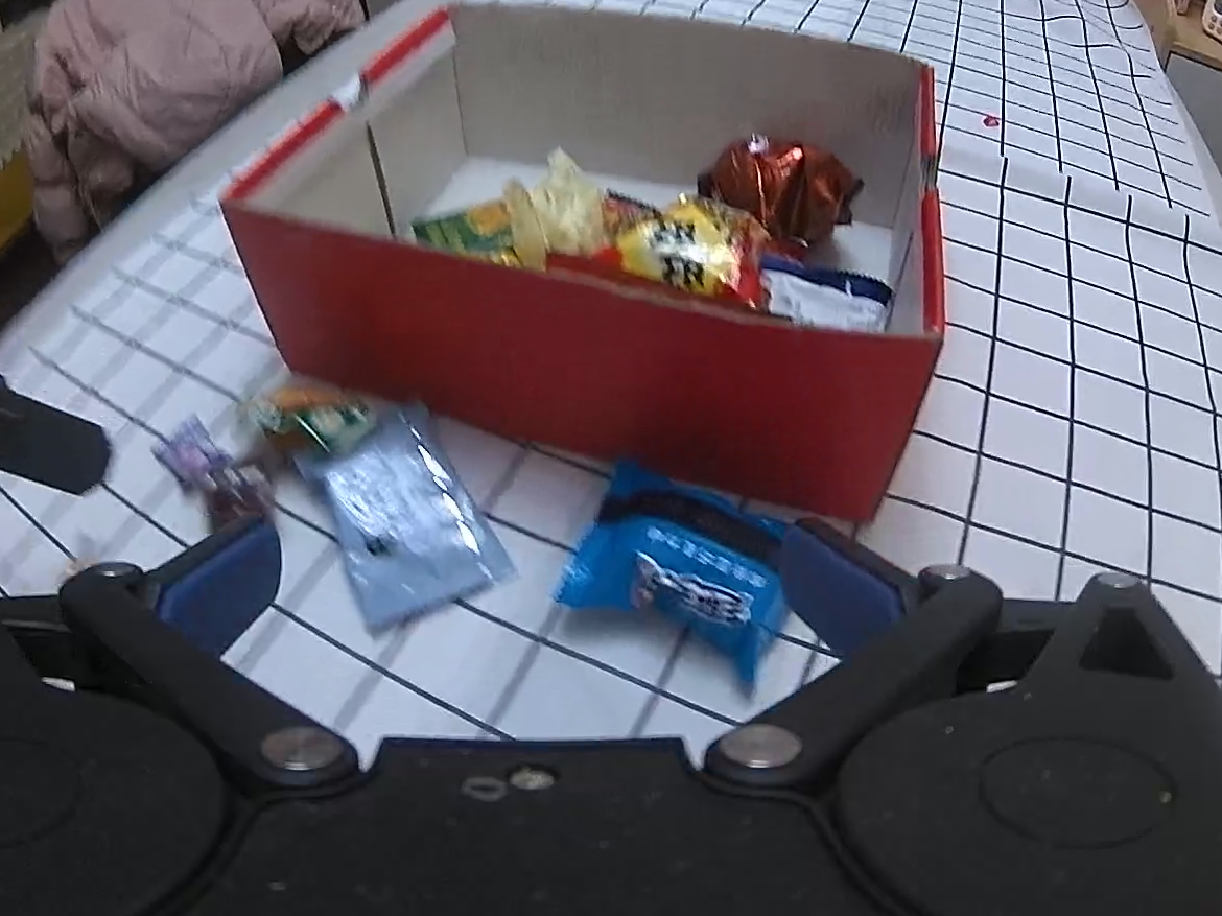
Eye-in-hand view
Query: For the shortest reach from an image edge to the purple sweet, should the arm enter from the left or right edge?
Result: left
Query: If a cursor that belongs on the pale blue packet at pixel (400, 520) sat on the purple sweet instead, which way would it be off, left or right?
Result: left
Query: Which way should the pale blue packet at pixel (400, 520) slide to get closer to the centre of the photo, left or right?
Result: right
